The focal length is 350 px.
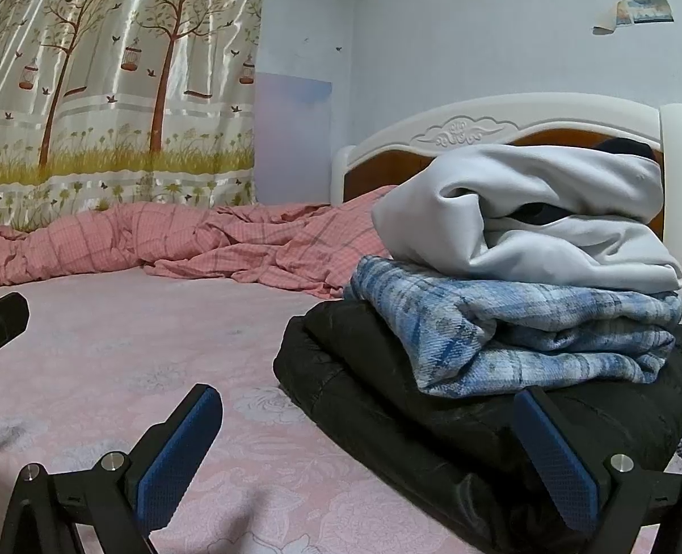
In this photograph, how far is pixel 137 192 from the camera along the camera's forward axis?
1.13 metres

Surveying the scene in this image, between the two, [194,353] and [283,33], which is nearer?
[194,353]

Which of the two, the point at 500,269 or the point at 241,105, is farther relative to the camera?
the point at 241,105

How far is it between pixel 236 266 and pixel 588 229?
764 mm

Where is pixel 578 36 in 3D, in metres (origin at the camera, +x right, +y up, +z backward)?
(0.653, 0.694, -0.631)

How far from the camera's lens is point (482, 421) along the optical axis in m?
0.12

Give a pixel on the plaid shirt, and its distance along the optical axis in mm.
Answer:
(526, 328), 130 mm

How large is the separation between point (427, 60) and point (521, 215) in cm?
131.0

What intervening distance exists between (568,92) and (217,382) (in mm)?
1041

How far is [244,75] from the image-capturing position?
1.31 meters

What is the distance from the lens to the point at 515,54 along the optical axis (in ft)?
2.71

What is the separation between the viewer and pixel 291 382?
27.4 centimetres

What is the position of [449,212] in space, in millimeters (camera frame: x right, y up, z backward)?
(47, 28, -144)

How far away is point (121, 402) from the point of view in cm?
25.8

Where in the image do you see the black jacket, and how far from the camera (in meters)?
(425, 425), 0.150 meters

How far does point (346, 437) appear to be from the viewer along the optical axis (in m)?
0.21

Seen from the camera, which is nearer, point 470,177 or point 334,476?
point 470,177

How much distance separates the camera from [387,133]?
1.32m

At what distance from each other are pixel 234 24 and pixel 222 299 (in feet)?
4.39
